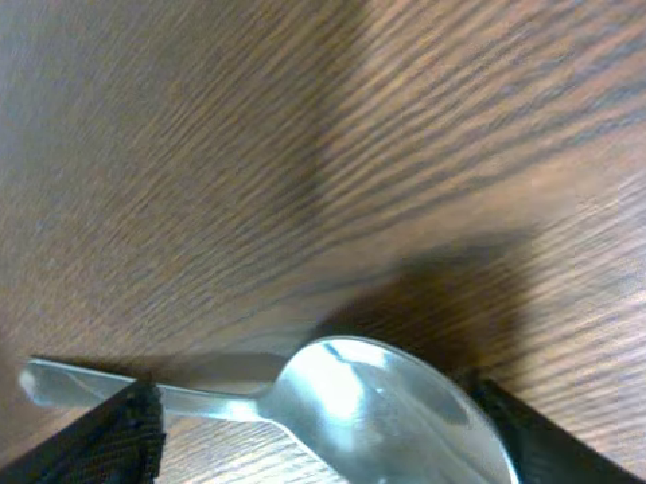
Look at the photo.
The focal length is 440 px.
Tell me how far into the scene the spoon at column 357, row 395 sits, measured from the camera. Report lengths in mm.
I'd estimate 104 mm.
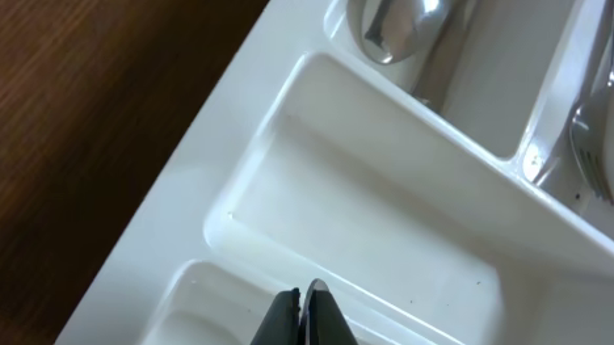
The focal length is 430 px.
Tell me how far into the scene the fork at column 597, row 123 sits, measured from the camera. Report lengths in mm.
I'd estimate 250 mm.
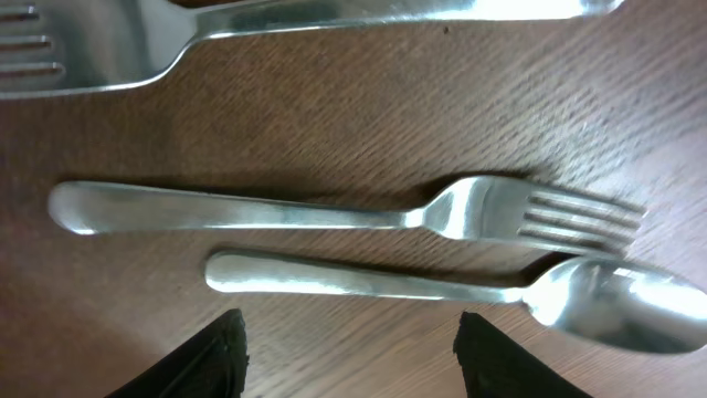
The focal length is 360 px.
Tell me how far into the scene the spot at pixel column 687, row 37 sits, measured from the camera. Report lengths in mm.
I'd estimate 112 mm.
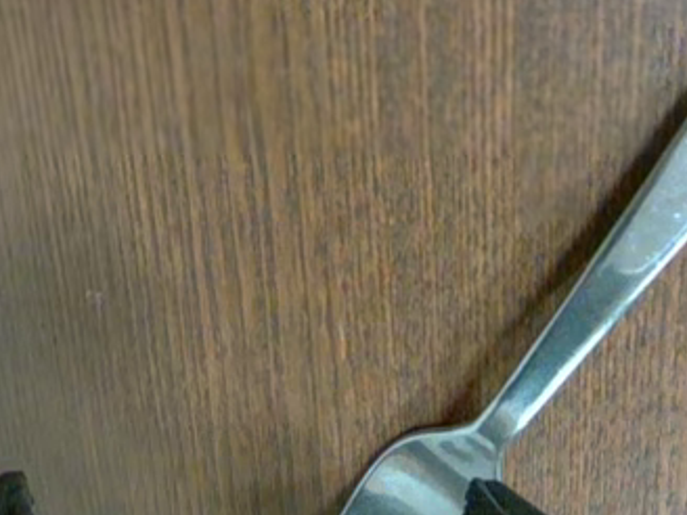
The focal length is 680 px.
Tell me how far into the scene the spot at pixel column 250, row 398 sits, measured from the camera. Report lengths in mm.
I'd estimate 157 mm.
